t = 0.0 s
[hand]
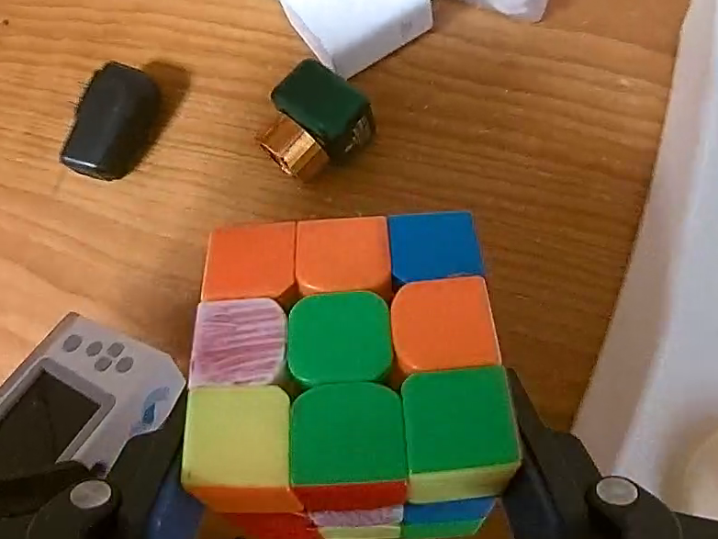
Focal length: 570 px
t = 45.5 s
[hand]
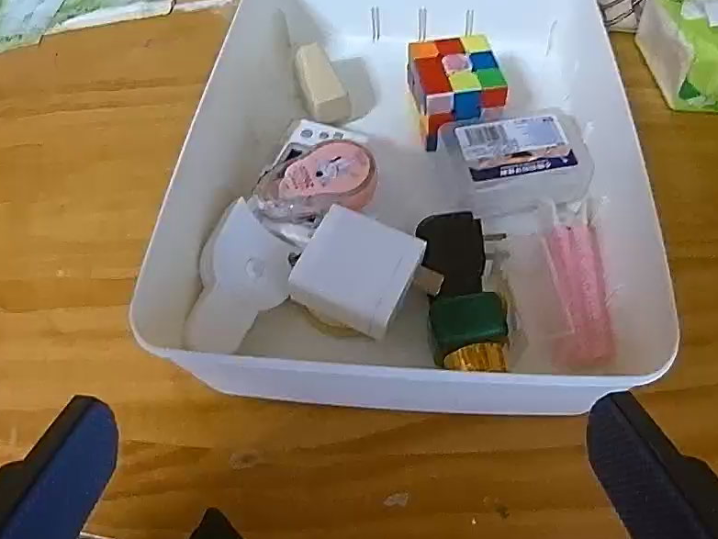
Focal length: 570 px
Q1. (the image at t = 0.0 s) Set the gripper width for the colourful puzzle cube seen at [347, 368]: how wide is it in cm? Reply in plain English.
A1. Edge to edge, the colourful puzzle cube seen at [347, 368] spans 1.8 cm.

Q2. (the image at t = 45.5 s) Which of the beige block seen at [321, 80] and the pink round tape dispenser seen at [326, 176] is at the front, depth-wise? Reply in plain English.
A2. Of the pink round tape dispenser seen at [326, 176] and the beige block seen at [321, 80], the one nearer the lens is the pink round tape dispenser.

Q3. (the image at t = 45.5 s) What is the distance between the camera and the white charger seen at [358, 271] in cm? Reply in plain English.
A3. The white charger seen at [358, 271] sits 28.5 cm from the camera.

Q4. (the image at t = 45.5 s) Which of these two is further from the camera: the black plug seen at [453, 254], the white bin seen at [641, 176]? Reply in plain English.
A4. Comparing the white bin seen at [641, 176] and the black plug seen at [453, 254], the more distant object is the black plug.

